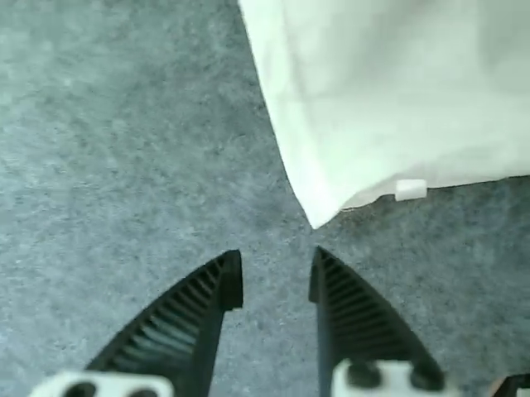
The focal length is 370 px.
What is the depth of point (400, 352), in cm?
8.3
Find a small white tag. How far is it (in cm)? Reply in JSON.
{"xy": [409, 189], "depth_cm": 19.1}
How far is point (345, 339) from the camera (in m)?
0.087
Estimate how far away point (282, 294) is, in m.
0.222
